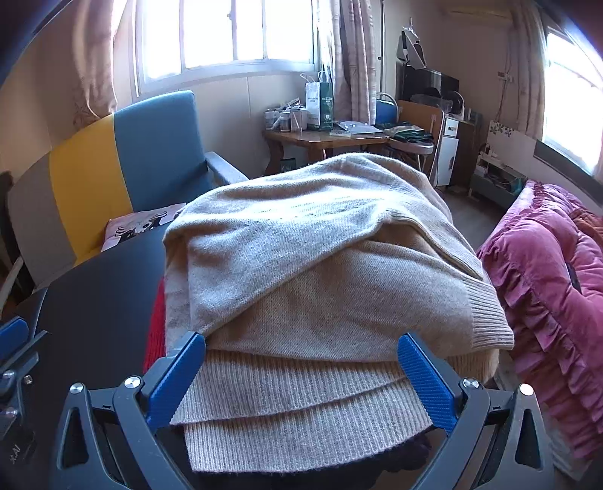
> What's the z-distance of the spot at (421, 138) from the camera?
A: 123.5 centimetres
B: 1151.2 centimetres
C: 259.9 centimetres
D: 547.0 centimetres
A: 123.5 centimetres
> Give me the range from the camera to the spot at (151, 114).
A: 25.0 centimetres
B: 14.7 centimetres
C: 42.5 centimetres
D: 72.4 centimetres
D: 72.4 centimetres
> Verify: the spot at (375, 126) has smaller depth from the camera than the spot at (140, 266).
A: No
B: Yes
A: No
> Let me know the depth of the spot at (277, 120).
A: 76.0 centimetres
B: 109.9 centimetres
B: 109.9 centimetres
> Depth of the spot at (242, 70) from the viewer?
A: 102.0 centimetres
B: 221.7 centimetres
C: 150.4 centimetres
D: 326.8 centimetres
A: 102.0 centimetres
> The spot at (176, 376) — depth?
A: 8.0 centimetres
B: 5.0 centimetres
A: 8.0 centimetres
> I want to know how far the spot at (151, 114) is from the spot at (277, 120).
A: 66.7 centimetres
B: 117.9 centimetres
A: 66.7 centimetres
